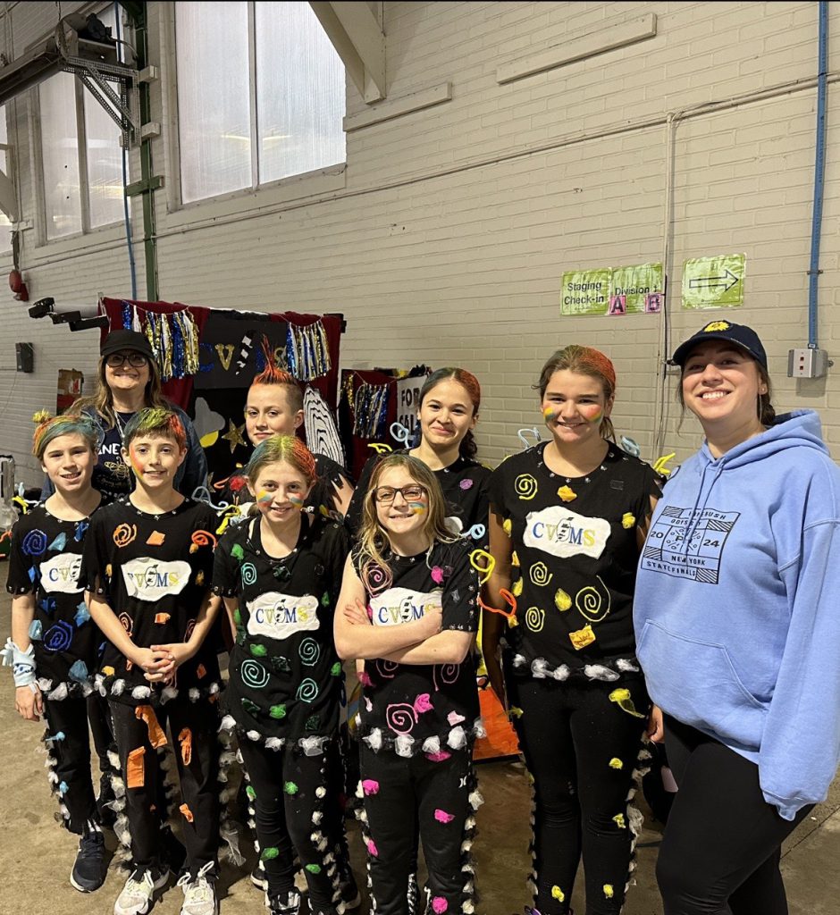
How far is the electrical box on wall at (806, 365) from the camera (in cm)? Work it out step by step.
Edge pixels: (788, 363), (830, 363)
Real size: about 18.4 cm
Size in pixels = 830 - 788 = 42 px
Focal length: about 710 px
Depth = focal length * real size / size in pixels = 710 * 18.4 / 42 = 311.0 cm
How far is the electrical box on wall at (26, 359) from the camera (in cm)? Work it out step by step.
Edge pixels: (24, 341), (25, 373)
Real size: about 38.3 cm
Size in pixels = sqrt((25 - 24)^2 + (373 - 341)^2) = 32 px
Depth = focal length * real size / size in pixels = 710 * 38.3 / 32 = 849.8 cm
